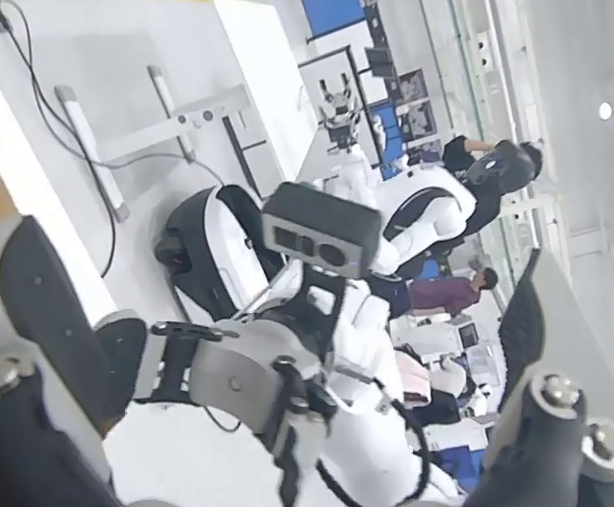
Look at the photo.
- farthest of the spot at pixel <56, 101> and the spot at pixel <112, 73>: the spot at pixel <112, 73>
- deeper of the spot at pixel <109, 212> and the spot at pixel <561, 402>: the spot at pixel <109, 212>
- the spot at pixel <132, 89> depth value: 6.6 ft
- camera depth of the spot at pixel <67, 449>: 0.2 ft
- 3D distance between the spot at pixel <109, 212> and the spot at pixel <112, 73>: 2.1 ft
